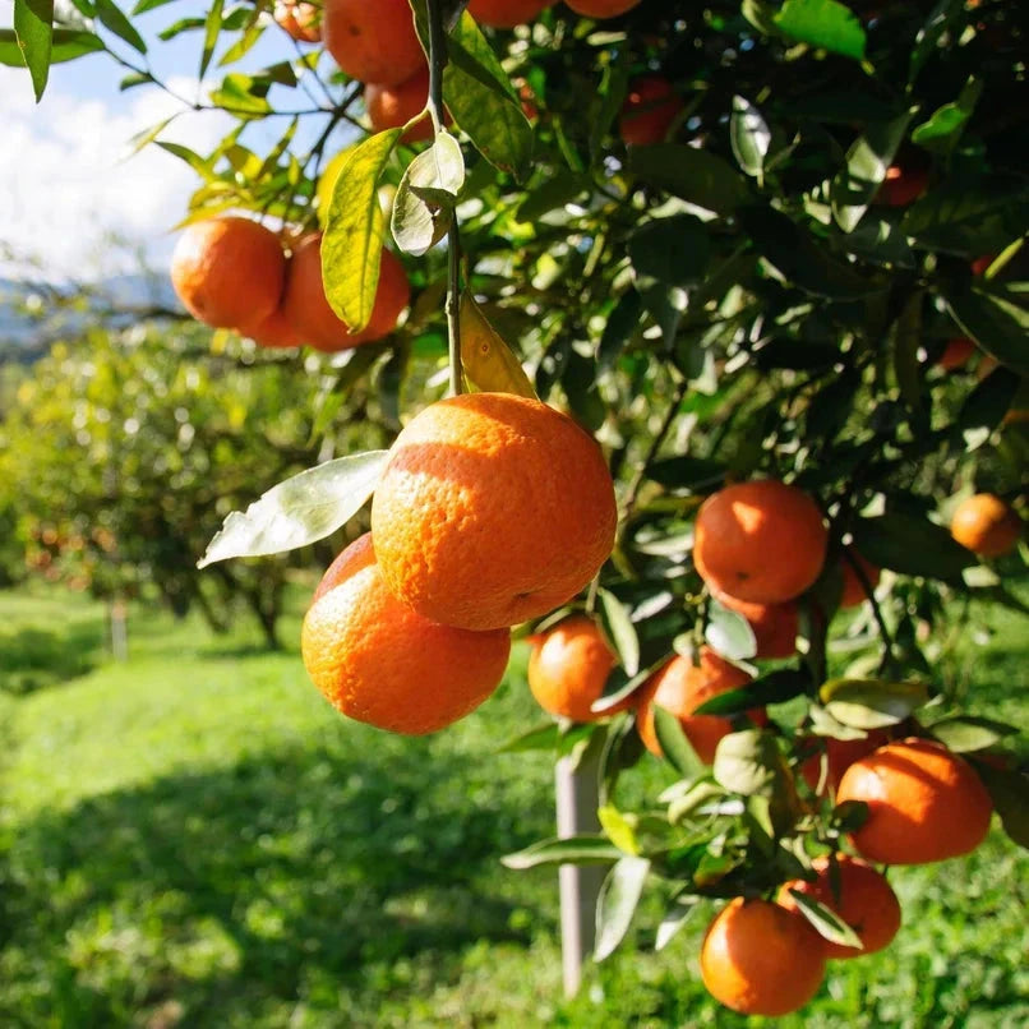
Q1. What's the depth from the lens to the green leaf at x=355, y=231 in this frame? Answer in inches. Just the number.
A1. 21.4

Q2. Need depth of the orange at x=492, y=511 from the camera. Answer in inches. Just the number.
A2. 20.0

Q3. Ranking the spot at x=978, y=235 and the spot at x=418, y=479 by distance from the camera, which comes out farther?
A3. spot at x=978, y=235

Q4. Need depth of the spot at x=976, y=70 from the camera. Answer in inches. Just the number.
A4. 29.7

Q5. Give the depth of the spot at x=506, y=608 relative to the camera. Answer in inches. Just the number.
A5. 20.6

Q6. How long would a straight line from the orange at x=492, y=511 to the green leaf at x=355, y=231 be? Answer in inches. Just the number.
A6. 4.4

